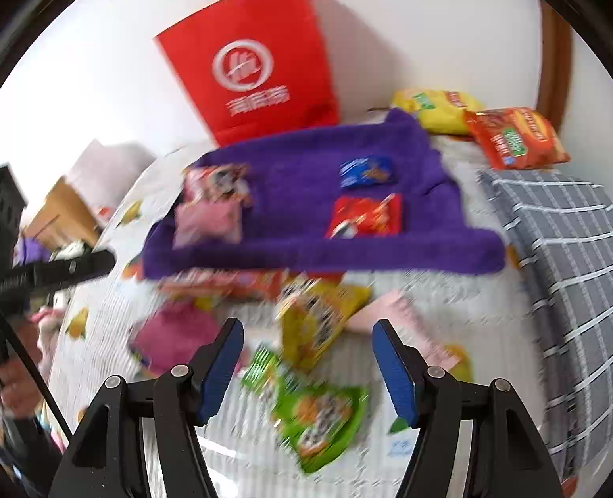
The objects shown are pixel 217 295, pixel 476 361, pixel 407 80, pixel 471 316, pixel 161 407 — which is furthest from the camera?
pixel 407 80

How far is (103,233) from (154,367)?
431mm

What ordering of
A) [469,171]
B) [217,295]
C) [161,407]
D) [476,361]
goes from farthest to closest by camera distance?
[469,171], [217,295], [476,361], [161,407]

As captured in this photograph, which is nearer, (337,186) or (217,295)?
(217,295)

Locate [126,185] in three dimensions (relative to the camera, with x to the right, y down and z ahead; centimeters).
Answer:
(-47.3, -17.3, 50.0)

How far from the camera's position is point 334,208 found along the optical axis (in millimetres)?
250

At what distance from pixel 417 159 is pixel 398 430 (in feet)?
0.889

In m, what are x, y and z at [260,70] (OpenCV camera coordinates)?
(-0.065, -0.254, 0.276)

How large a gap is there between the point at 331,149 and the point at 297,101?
0.098 m

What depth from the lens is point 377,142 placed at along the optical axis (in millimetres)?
297

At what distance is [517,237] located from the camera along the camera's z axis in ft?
0.550

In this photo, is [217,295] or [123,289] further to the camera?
[123,289]

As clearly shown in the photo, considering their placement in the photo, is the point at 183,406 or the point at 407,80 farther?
the point at 407,80

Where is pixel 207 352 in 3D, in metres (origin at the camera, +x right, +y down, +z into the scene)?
(-0.037, 0.039, 0.081)

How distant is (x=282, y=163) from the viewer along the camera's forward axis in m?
0.330

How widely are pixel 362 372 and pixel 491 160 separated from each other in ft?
0.977

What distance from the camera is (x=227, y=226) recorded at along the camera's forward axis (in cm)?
25.3

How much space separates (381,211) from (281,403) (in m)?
0.168

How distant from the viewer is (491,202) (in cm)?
20.9

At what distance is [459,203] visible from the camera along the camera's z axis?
0.182 m

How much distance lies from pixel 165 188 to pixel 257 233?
0.283 meters

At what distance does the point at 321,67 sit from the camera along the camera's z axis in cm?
27.1

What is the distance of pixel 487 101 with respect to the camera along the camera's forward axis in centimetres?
33.3
